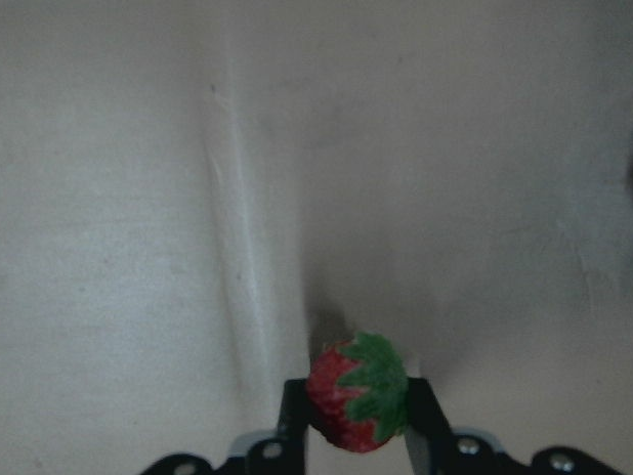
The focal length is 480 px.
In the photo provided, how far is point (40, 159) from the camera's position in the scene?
0.478 ft

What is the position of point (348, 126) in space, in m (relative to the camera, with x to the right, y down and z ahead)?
(0.010, -0.033, 0.143)

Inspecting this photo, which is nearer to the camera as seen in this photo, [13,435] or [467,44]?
[467,44]

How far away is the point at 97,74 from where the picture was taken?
0.139 m

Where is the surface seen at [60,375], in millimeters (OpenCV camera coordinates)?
(-89, 48, 165)

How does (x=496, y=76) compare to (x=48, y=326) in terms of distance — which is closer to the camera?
(x=496, y=76)

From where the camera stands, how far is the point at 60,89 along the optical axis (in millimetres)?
140

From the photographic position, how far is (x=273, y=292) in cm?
15.7

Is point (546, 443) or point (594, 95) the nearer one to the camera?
point (594, 95)

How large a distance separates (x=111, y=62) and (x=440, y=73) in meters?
0.096

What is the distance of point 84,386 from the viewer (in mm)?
167

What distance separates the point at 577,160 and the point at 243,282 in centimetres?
11.2

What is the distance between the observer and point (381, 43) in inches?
5.38

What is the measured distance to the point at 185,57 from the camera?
138mm

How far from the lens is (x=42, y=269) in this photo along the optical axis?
0.509 feet

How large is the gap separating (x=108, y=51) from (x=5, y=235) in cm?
6.8

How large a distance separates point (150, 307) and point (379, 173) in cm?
8.7

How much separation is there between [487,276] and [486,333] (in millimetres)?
20

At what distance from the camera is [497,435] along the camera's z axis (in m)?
0.172

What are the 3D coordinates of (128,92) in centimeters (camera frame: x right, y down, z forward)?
(-5.5, -4.3, 14.0)

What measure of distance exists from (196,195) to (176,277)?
0.094 ft
